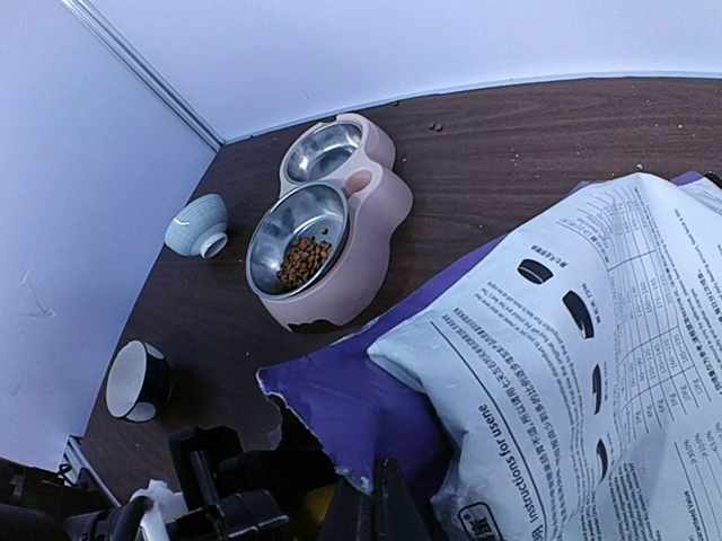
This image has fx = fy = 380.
depth at the point at (x=153, y=387): 41 cm
Euclidean the point at (x=430, y=49)–the point at (x=169, y=212): 61 cm
the point at (x=419, y=379) / the point at (x=184, y=143) distance: 85 cm
the point at (x=430, y=49) camera distance: 48 cm
range the point at (x=153, y=387) to the point at (x=128, y=427): 15 cm
depth reading for the point at (x=169, y=212): 75 cm
